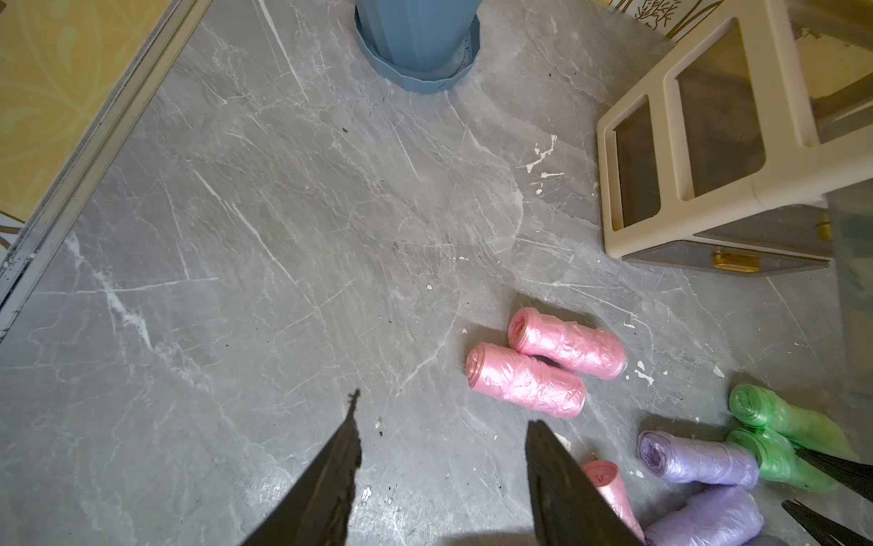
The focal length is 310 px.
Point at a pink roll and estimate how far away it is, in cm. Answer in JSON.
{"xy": [504, 374], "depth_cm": 24.8}
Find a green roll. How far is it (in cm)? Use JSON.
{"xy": [783, 467], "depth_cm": 29.2}
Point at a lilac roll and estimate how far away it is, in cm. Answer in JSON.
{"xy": [680, 459], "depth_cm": 26.7}
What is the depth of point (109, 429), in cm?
21.4
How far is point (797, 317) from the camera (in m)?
0.373
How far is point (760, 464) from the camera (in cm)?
29.1
